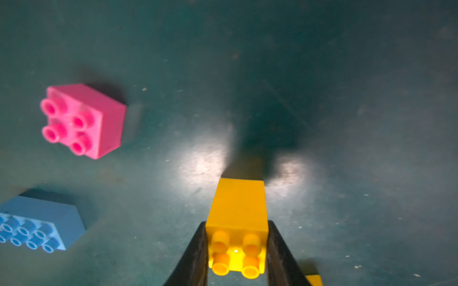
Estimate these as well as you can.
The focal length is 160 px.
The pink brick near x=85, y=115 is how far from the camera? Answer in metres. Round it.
Its depth is about 0.09 meters.
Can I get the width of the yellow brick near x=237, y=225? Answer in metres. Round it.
Something like 0.03 meters.
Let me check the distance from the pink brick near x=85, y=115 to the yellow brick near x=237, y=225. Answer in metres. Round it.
roughly 0.10 meters
